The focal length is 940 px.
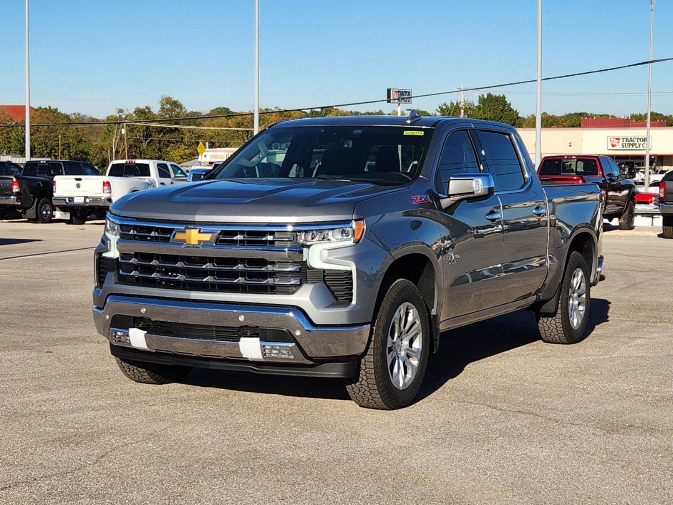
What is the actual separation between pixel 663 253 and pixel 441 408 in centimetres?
1381

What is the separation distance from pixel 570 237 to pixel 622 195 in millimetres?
17358

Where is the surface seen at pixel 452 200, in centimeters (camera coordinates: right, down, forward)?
(86, -38, 696)

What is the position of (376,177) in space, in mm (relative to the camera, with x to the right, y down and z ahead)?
(293, -548, 6926)

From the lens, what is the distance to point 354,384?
20.1 feet

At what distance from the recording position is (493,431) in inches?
230

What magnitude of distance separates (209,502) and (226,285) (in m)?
1.69

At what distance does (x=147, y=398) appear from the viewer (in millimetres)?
6578

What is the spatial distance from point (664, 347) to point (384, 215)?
13.1ft

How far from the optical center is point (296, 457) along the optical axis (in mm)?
5234

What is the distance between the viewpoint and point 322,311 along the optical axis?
224 inches

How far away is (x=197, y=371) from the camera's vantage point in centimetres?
759

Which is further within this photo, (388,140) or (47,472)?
(388,140)

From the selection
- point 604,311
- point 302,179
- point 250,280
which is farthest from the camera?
point 604,311

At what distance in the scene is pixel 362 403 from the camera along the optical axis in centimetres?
624

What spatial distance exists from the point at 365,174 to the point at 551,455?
260 centimetres

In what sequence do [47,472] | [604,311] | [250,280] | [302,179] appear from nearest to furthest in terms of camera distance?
[47,472] → [250,280] → [302,179] → [604,311]

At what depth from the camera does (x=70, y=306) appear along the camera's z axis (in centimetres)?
1103

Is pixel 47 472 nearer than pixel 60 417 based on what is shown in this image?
Yes

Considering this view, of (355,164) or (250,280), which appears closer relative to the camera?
(250,280)

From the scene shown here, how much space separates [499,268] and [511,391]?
113cm

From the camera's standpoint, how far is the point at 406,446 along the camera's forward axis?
5.50 meters

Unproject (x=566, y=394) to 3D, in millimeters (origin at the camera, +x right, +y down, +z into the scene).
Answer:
(1678, 1039, 6879)
